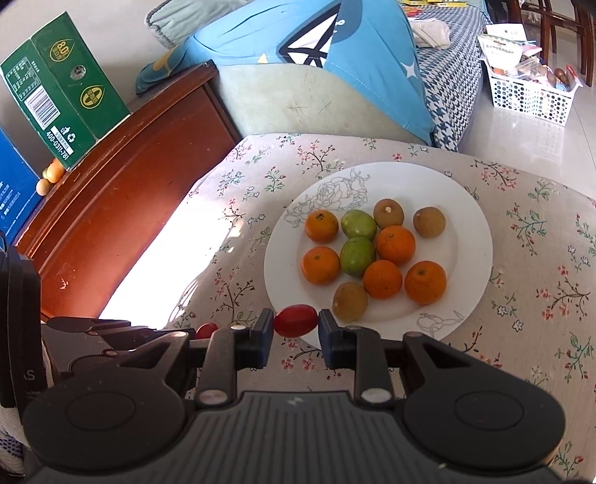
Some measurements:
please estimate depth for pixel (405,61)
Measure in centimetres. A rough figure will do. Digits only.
23
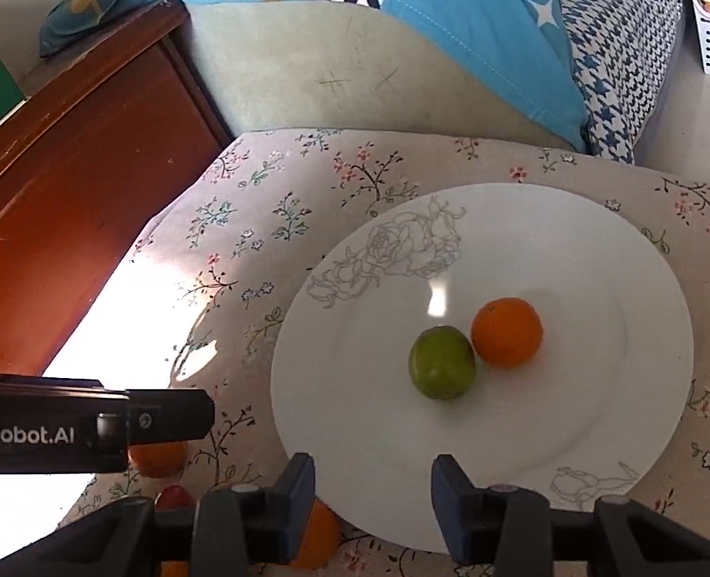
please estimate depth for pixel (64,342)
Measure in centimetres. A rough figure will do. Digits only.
39
